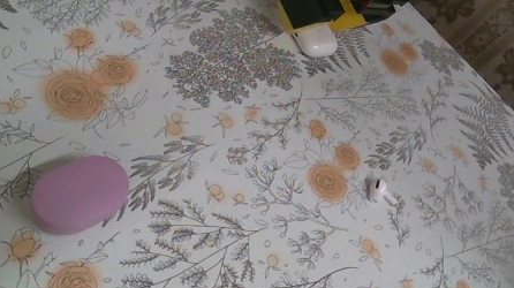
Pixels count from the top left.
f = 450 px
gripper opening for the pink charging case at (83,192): 6 cm
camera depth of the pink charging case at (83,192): 28 cm
